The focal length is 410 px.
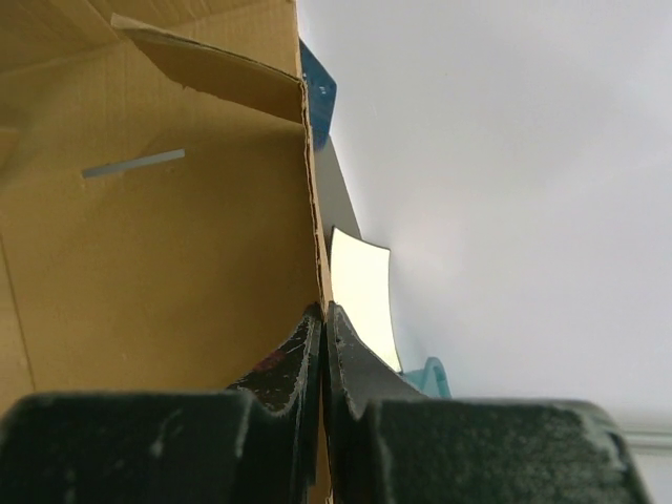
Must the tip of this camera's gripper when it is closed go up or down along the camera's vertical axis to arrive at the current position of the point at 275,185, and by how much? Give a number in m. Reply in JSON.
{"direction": "up", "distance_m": 0.053}

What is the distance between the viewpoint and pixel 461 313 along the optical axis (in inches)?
28.64

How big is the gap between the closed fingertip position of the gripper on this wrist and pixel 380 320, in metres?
0.532

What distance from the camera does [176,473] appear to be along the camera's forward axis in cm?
2.9

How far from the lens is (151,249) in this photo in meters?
0.204

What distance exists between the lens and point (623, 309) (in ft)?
2.051

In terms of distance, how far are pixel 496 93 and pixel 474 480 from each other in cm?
62.6

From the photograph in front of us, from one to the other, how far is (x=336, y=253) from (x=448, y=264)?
0.770ft

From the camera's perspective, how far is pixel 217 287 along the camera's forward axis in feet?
0.639

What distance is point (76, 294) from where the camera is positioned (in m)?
0.208

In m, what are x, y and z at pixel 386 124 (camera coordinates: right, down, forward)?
(0.079, -0.203, 0.635)

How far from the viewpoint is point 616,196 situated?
0.567 metres

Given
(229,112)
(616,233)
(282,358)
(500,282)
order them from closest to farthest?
(282,358) → (229,112) → (616,233) → (500,282)

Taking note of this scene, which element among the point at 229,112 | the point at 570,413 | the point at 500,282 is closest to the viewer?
the point at 570,413

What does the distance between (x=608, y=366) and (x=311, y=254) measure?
69.2 cm

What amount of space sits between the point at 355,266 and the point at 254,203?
0.428 meters

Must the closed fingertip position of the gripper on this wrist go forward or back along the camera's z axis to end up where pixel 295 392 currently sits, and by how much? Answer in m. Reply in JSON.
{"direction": "back", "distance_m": 0.074}

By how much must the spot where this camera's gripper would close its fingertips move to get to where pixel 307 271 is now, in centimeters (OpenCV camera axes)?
(-0.9, -1.3, 3.9)

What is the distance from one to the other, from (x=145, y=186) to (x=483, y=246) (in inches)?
22.29

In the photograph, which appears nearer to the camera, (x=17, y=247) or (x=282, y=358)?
(x=282, y=358)

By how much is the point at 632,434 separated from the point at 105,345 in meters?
0.821

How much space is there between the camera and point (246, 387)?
0.077 metres

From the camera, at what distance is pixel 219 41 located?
0.194 m

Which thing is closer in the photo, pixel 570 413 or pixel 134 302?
pixel 570 413

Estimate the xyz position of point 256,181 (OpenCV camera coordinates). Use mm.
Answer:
(-38, -35, 195)

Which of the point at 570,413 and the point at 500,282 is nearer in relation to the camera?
the point at 570,413

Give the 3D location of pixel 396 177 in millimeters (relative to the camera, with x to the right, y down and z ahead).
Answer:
(98, -126, 667)
